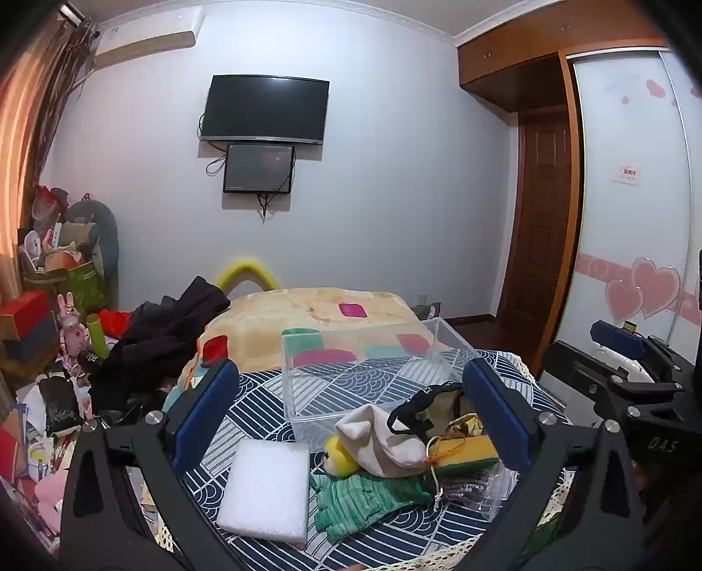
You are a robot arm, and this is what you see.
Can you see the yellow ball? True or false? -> True.
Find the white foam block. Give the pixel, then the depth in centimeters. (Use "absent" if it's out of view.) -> (266, 490), 19 centimeters
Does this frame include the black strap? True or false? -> True.
